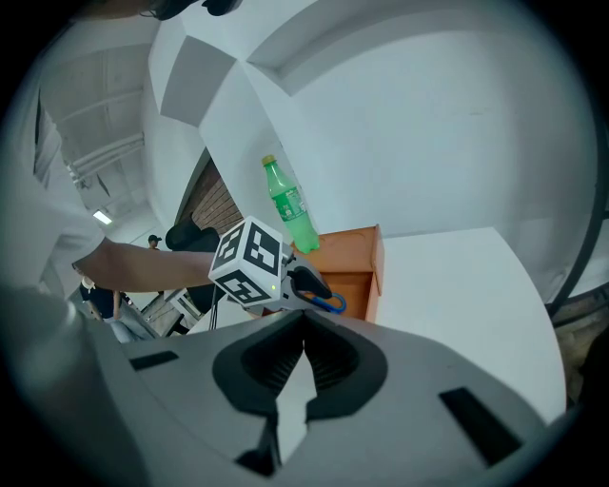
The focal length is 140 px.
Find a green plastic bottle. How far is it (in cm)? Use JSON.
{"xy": [284, 191], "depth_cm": 28.8}
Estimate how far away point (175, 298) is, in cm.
88.0
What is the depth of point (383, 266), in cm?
29.7
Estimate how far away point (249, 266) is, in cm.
13.3
